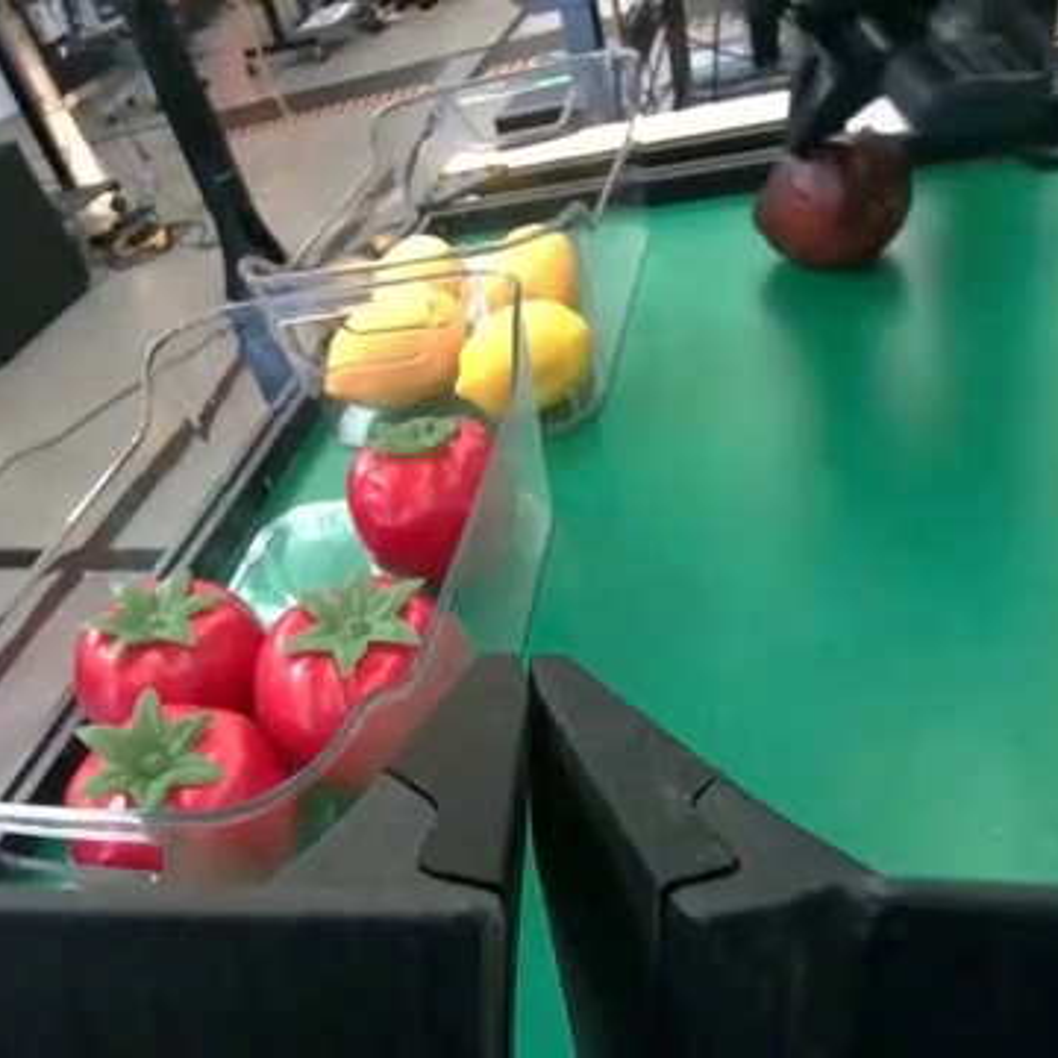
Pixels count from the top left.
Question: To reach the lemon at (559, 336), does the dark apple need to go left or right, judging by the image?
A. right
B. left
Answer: B

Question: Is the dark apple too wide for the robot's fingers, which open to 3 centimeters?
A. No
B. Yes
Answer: B

